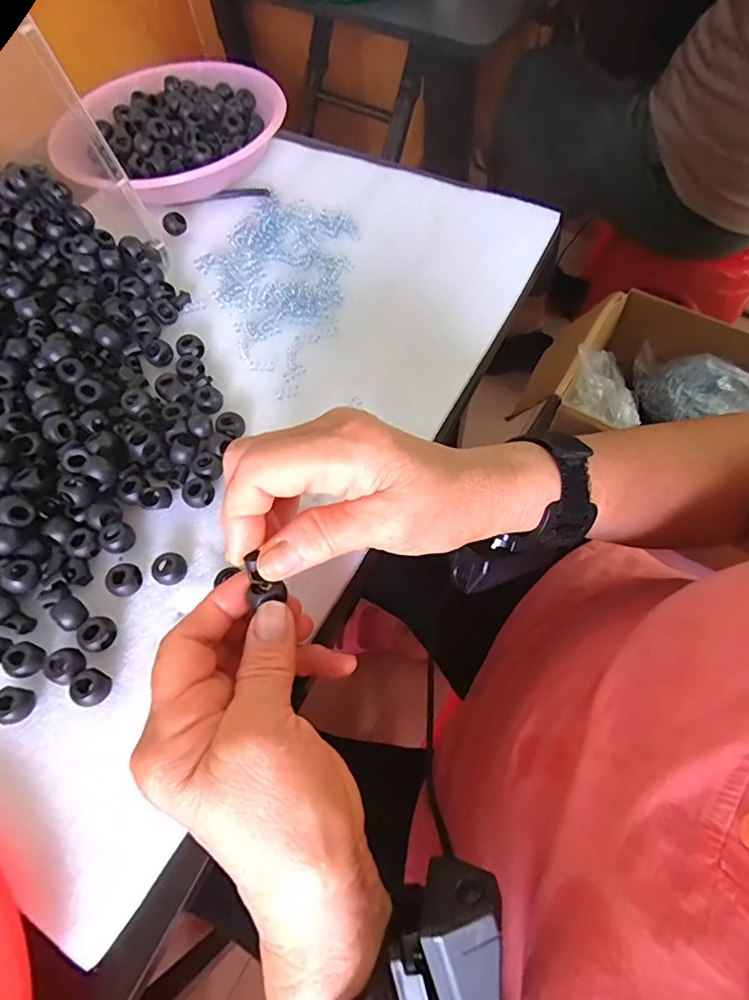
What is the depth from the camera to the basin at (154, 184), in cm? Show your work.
Edge pixels: (51, 131), (279, 129)
Actual span across the line of sight: about 19.6 cm
Span in the image = sqrt((279 - 51)^2 + (131 - 129)^2) = 228 px
Focal length: about 500 px
Distance = focal length * actual span / span in the image = 500 * 19.6 / 228 = 43.0 cm
